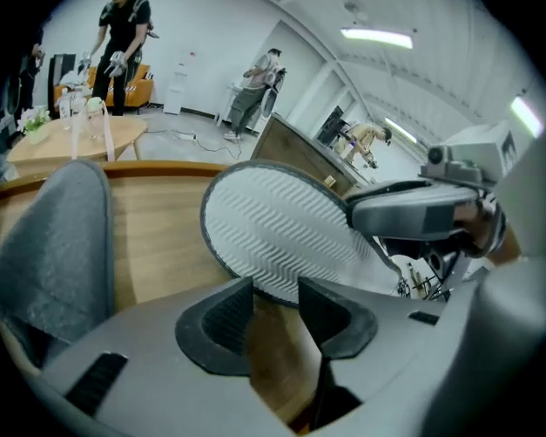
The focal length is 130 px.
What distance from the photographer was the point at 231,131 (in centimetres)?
200.1

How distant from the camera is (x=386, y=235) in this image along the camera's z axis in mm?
79

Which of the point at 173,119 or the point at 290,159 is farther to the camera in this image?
the point at 173,119

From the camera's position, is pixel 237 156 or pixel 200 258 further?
pixel 237 156

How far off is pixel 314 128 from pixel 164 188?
4.652 m

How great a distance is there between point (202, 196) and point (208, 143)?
6.131 ft

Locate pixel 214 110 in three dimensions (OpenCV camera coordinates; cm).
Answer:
(-118.2, -216.9, 207.3)

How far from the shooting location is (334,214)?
0.097 metres

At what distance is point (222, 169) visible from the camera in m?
0.163

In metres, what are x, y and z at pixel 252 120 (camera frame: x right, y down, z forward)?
(-0.409, -1.968, 2.277)

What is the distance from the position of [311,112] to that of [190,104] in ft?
10.037

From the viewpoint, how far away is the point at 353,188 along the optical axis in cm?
29.7

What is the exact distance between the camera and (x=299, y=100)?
2.606 metres

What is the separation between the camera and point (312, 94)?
2477 mm

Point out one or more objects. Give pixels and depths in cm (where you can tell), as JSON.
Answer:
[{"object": "white-soled slipper", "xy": [279, 229]}, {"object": "wooden worktop", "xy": [158, 247], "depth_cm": 9.0}]

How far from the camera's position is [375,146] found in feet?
12.389

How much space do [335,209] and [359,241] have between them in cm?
3.7

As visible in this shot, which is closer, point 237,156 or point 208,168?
point 208,168
